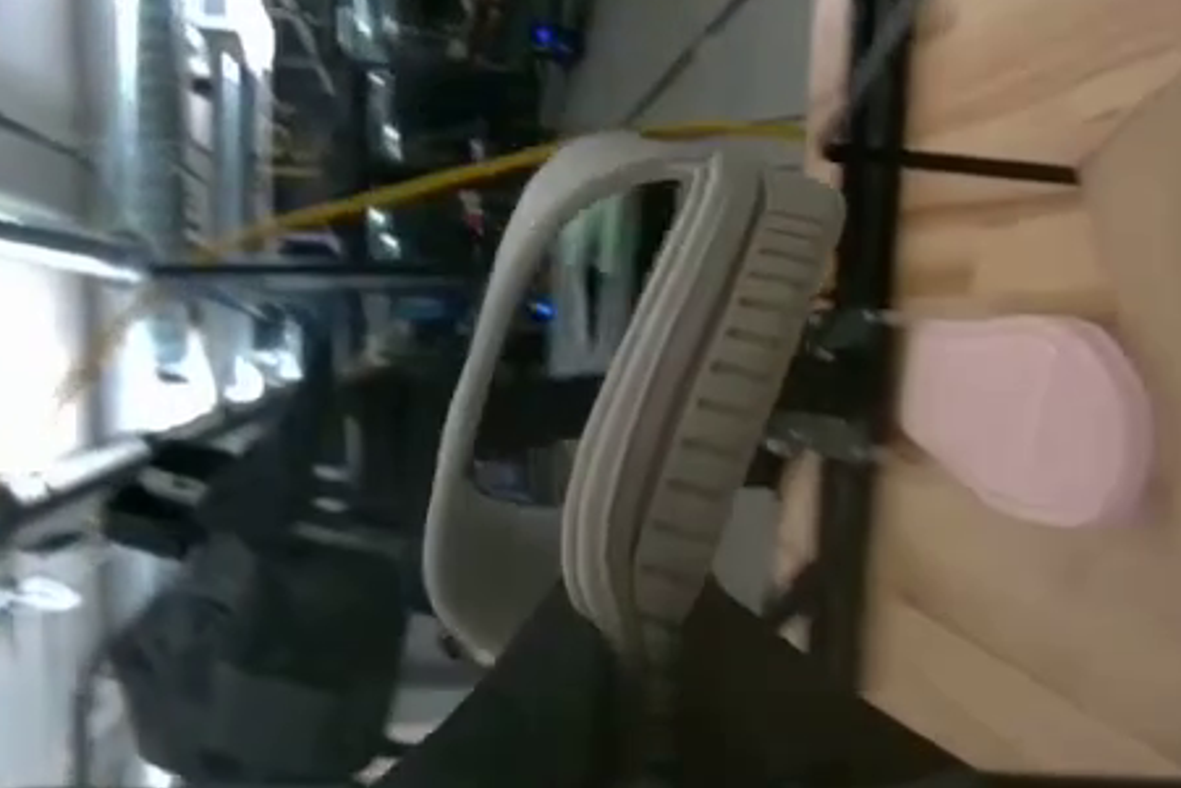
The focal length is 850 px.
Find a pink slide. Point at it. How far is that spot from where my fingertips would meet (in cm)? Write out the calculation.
Where the fingertips would meet: at (634, 603), depth ≈ 10.9 cm
Pink slide: at (1025, 409), depth ≈ 42.7 cm
Forward = object depth - fingertip depth = 42.7 - 10.9 = 31.8 cm
Right of the fingertips ≈ 22.9 cm
Down from the fingertips ≈ -4.3 cm
Straight-line distance = √(forward² + right² + down²) = √(31.8² + 22.9² + (-4.3)²) = 39.4 cm
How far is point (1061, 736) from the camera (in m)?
0.49
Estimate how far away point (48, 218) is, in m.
3.74
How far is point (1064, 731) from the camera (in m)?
0.49
